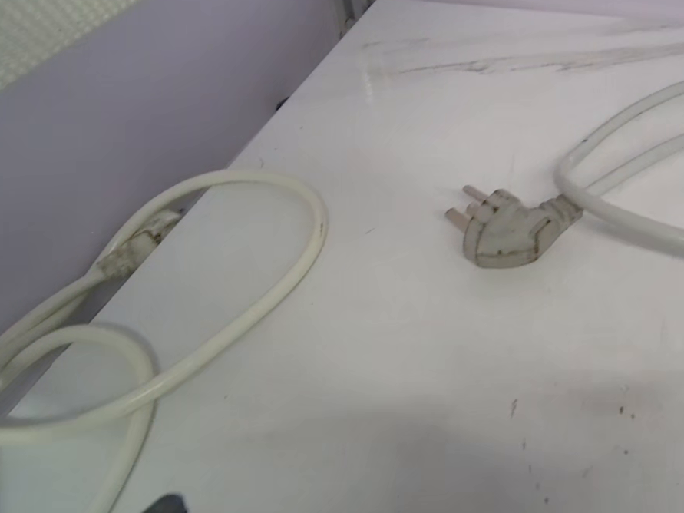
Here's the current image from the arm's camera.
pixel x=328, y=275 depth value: 26 centimetres.
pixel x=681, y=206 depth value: 23 centimetres.
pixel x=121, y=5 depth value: 17 centimetres.
